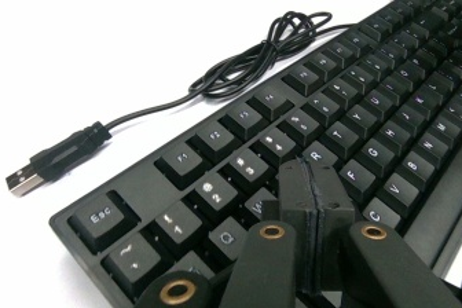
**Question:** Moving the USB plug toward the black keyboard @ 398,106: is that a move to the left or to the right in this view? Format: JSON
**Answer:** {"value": "right"}

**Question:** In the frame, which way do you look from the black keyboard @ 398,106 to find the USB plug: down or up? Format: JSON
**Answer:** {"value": "down"}

